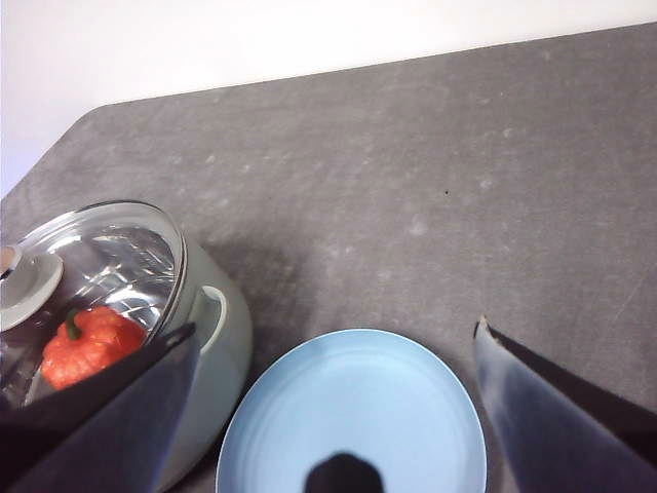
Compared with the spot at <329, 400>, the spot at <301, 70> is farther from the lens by 37.7 centimetres.
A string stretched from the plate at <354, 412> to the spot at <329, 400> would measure 2.5 centimetres.
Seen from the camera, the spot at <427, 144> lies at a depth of 55.4 centimetres.
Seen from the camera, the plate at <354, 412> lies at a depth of 37.2 centimetres.
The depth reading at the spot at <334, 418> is 37.4 centimetres.
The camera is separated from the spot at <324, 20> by 68.4 centimetres.
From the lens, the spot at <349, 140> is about 60.8 centimetres away.
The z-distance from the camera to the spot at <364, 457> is 34.8 centimetres.
